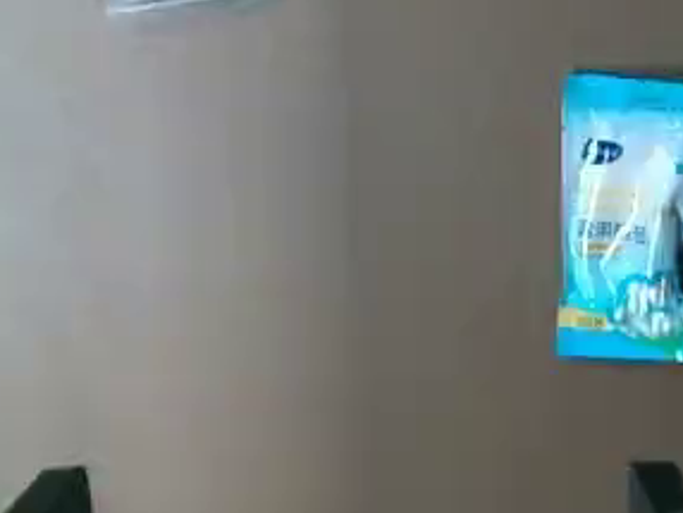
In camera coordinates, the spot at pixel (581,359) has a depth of 57.7 centimeters.
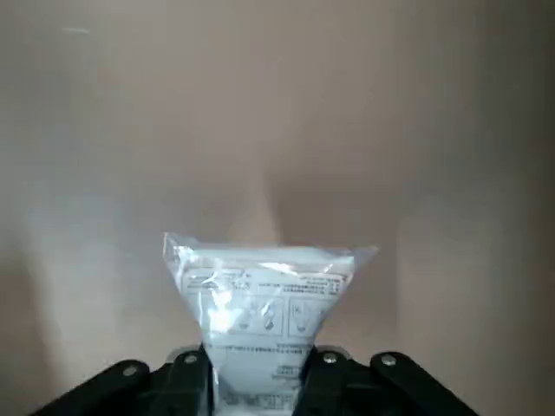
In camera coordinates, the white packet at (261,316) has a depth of 10.3 centimeters.
